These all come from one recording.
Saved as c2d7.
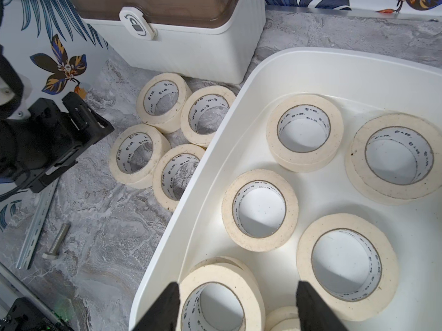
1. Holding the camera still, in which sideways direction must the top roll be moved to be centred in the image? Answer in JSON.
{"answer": "left"}
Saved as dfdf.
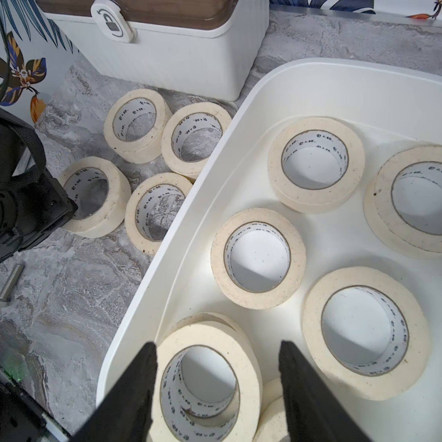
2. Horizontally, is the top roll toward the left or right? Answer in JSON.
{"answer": "right"}
